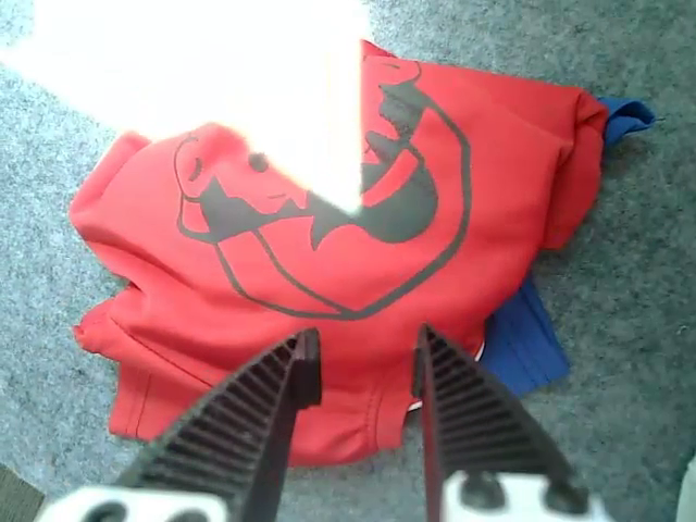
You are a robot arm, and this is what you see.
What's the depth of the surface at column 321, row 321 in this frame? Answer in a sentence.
The estimated depth of the surface at column 321, row 321 from the camera is 20 cm.
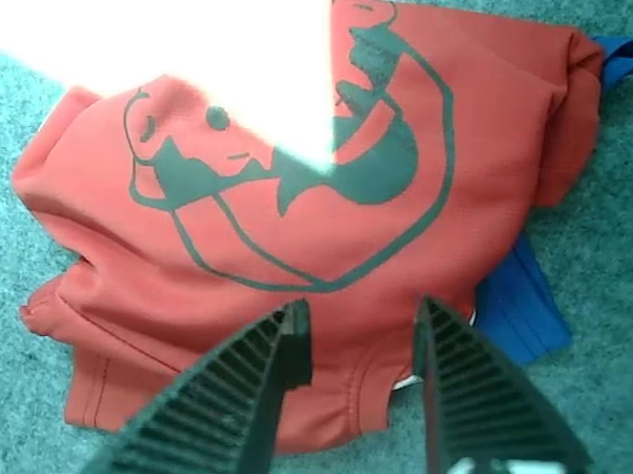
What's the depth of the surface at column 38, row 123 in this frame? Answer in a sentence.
The estimated depth of the surface at column 38, row 123 from the camera is 29 cm.
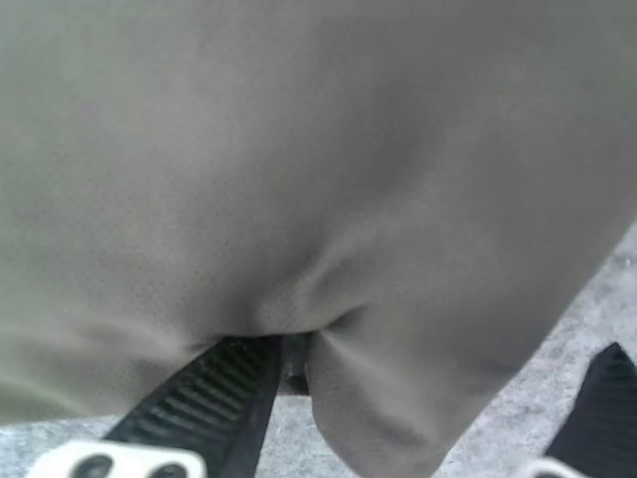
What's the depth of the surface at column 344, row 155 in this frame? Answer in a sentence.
The estimated depth of the surface at column 344, row 155 from the camera is 12 cm.
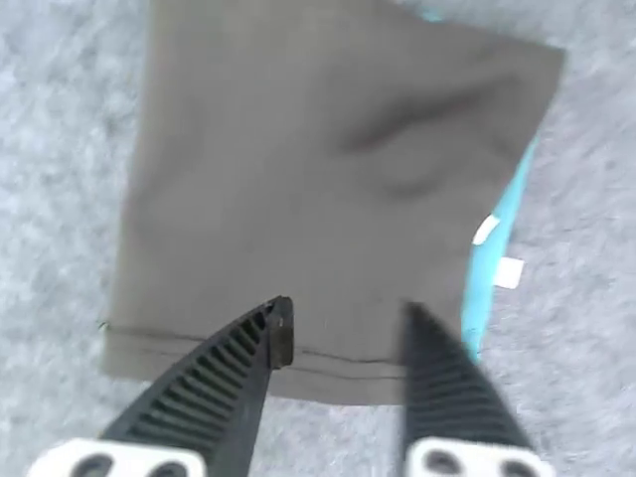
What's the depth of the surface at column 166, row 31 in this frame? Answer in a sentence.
The estimated depth of the surface at column 166, row 31 from the camera is 18 cm.
